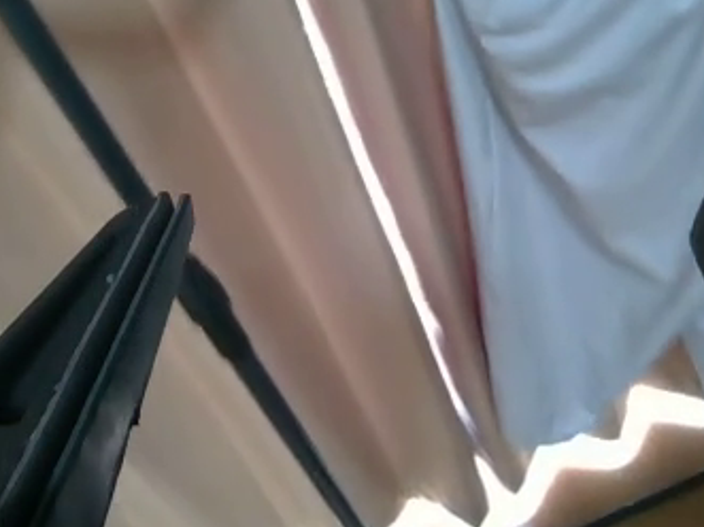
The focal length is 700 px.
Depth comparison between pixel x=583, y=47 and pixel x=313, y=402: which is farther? Pixel x=313, y=402
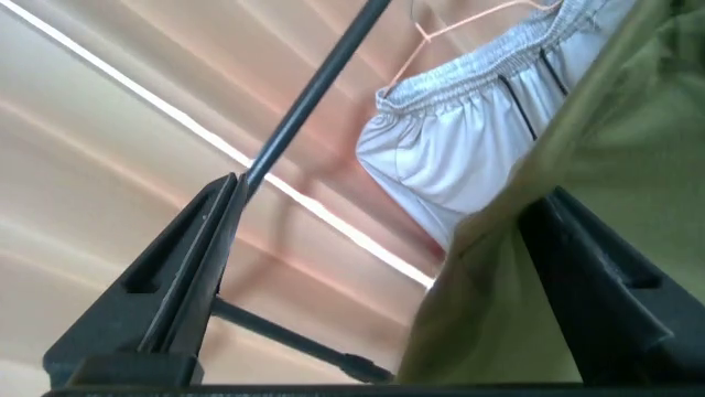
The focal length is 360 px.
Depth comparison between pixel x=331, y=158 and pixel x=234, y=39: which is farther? Pixel x=331, y=158
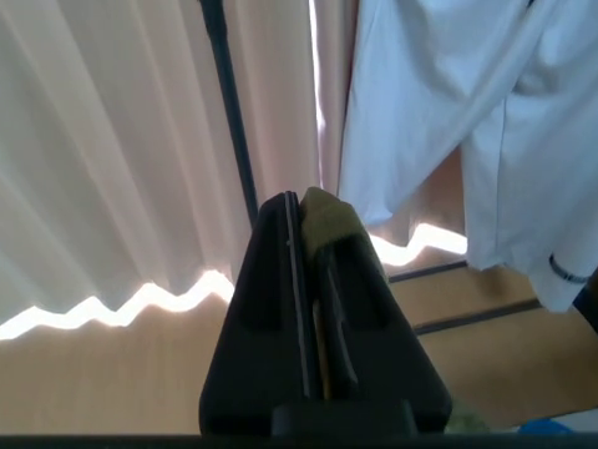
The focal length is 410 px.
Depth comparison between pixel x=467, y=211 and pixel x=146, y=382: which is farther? Pixel x=146, y=382
